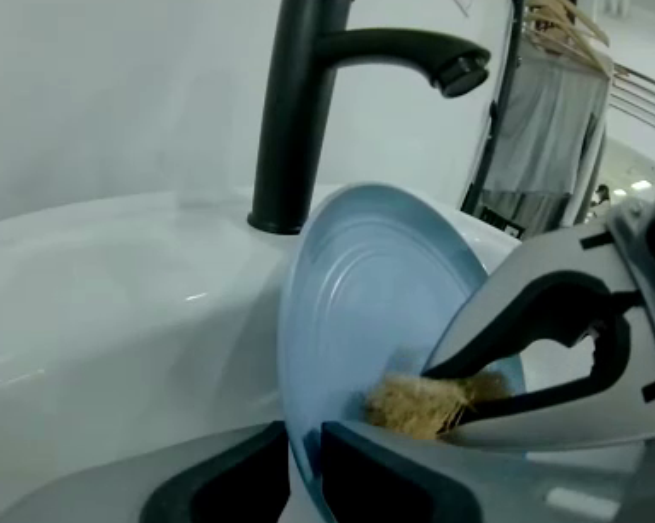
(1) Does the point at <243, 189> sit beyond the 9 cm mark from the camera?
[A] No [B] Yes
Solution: [B]
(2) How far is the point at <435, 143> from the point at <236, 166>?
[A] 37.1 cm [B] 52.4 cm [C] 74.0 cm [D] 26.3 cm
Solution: [A]
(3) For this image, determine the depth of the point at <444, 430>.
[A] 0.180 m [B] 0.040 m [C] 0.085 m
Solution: [C]
